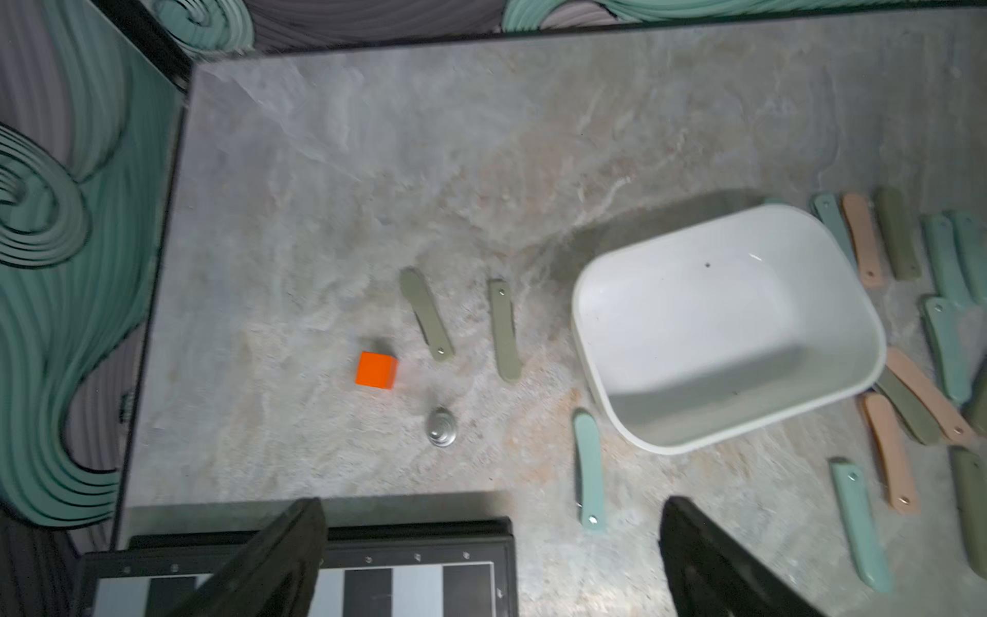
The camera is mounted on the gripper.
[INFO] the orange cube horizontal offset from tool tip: left 102 millimeters
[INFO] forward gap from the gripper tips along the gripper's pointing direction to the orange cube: 203 millimeters
